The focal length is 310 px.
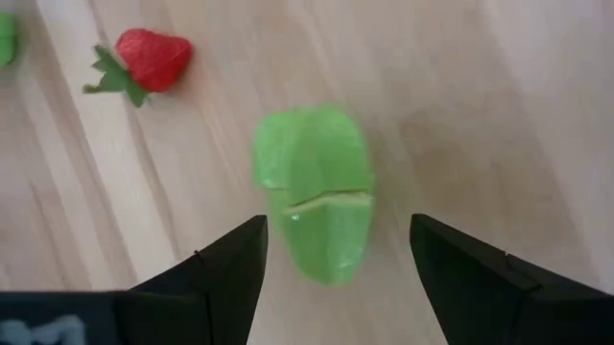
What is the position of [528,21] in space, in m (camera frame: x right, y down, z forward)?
(0.084, -0.058, 0.117)

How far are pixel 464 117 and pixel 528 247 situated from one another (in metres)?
0.059

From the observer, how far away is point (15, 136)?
232 mm

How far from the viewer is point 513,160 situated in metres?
0.123

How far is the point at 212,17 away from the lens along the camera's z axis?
0.164 m

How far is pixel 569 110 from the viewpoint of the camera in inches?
4.54

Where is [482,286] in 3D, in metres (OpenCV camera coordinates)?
(0.038, 0.024, 0.067)

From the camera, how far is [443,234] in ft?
0.281

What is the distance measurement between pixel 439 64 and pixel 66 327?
5.52 inches

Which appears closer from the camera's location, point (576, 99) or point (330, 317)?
point (576, 99)

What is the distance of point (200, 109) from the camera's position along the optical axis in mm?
172

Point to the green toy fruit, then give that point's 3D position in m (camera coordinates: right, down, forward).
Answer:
(312, 192), at (0.001, 0.006, 0.111)

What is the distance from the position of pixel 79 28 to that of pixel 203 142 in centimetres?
12.1

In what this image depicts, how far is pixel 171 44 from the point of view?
159 millimetres

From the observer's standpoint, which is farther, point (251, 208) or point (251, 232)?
point (251, 208)

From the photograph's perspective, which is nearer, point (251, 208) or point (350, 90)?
point (350, 90)

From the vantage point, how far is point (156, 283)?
60 mm
